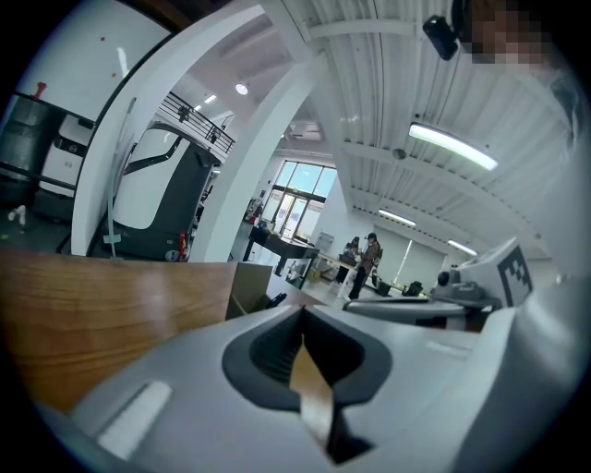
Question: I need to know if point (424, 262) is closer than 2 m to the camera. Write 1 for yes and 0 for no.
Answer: 0

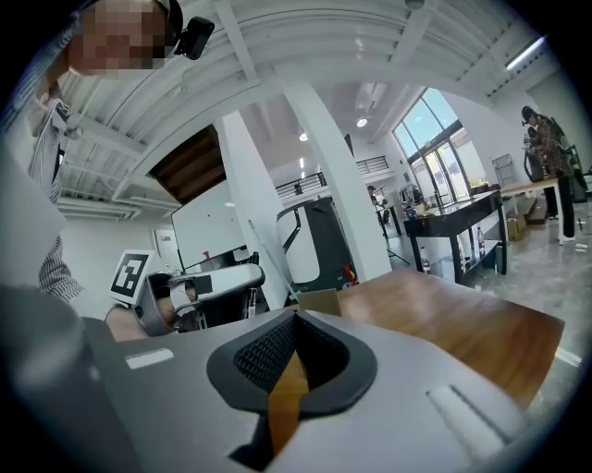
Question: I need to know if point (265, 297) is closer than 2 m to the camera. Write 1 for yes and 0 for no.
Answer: 1

